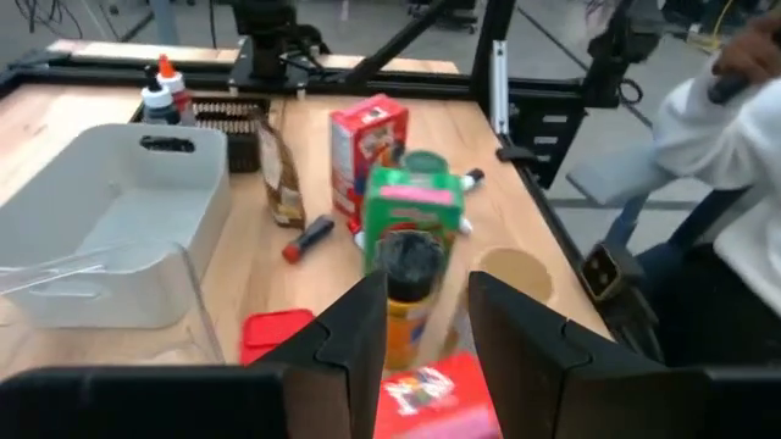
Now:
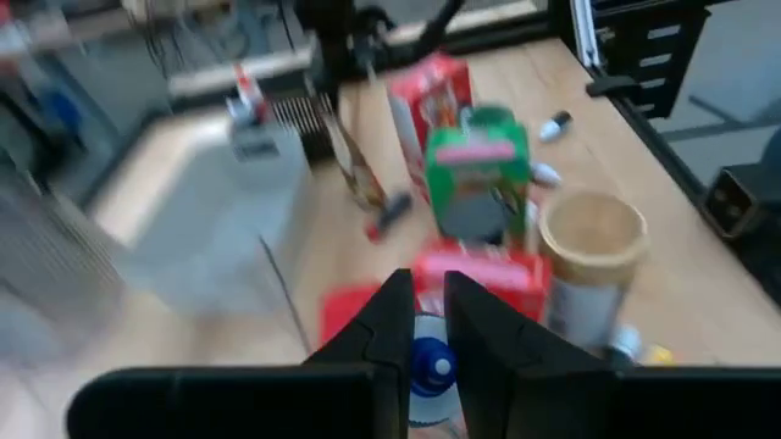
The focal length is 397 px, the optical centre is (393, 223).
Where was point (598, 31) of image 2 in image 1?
[509, 105]
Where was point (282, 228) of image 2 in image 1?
[194, 236]
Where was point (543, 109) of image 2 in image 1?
[460, 162]
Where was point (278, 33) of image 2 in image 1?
[193, 21]
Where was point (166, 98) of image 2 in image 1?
[45, 58]
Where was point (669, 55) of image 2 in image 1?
[556, 138]
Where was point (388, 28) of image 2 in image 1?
[321, 52]
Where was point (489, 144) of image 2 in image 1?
[431, 190]
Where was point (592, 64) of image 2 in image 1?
[501, 132]
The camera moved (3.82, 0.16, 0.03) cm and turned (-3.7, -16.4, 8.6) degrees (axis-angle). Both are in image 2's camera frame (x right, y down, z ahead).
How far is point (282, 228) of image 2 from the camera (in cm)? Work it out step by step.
Match in image 1: (194, 236)
Lens distortion: small
Without the rotation = (194, 236) rotated by (3.7, 16.4, -8.6) degrees = (323, 229)
Shift in x = 323 - 282 = 41 px
Pixels from centre = 323 - 393 = -70 px
Depth = (focal length * move right - pixels from centre * move ahead) / shift = (397 * 3.82 - (-70) * 0.03) / 41 = (1516.54 - (-2.1)) / 41 = 1518.64 / 41 = 37.0 cm
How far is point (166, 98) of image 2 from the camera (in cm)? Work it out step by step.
Match in image 1: (45, 58)
Lens distortion: small
Without the rotation = (45, 58) rotated by (3.7, 16.4, -8.6) degrees = (186, 98)
Shift in x = 186 - 166 = 20 px
Pixels from centre = 186 - 393 = -207 px
Depth = (focal length * move right - pixels from centre * move ahead) / shift = (397 * 3.82 - (-207) * 0.03) / 20 = (1516.54 - (-6.21)) / 20 = 1522.75 / 20 = 76.1 cm
